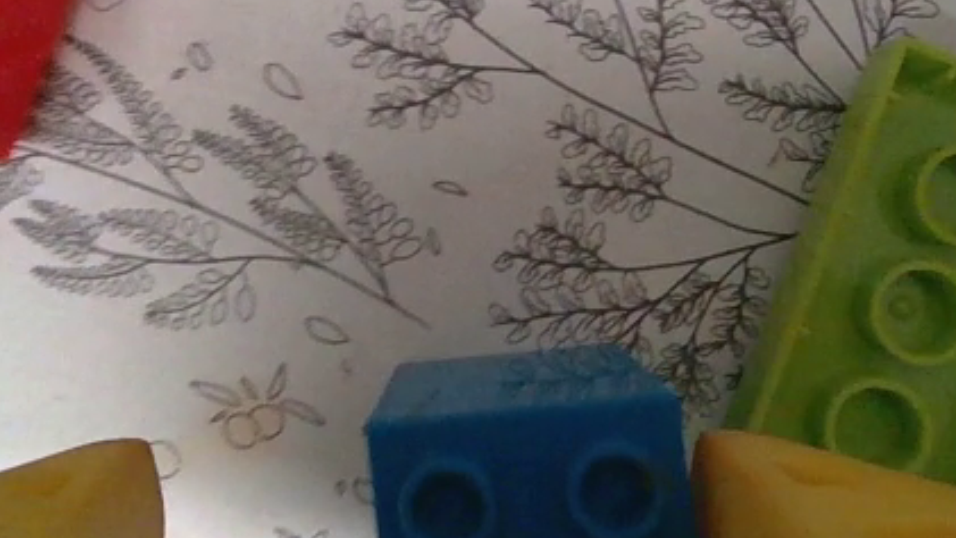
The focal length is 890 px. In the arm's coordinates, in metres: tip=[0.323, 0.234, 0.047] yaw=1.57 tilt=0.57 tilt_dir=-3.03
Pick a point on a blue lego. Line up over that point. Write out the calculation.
Blue lego: pixel (532, 491)
Spot straight below the gripper: (426, 482)
Offset right in the picture: about 0.011 m
Offset up in the picture: about 0.001 m
Picture right, in the arm's axes = (cos(yaw), sin(yaw)) = (cos(1.57), sin(1.57)) = (0.001, 1.000)
Picture up, in the arm's axes = (-sin(yaw), cos(yaw)) = (-1.000, 0.001)
Move = offset right * picture right + offset up * picture up = 0.011 * (0.001, 1.000) + 0.001 * (-1.000, 0.001) = (-0.001, 0.011) m
Goal = tip + move = (0.323, 0.234) + (-0.001, 0.011) = (0.322, 0.245) m
Distance to move = sqrt((-0.001)^2 + 0.011^2) = 0.011 m
Lined up before moving (within 0.02 m)? 0.011 < 0.02, so yes
